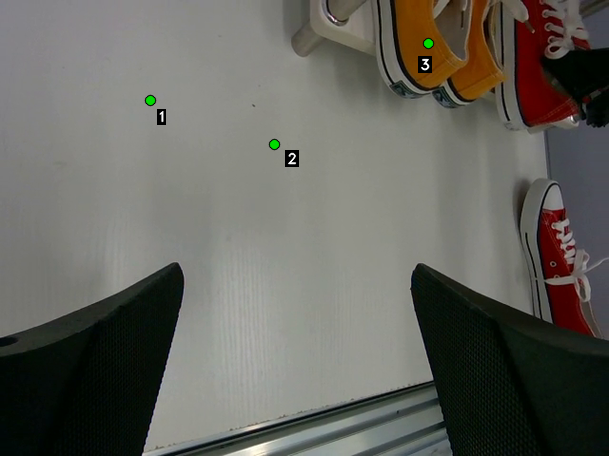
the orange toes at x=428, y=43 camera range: 32 centimetres
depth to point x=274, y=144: 36 centimetres
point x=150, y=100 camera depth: 31 centimetres
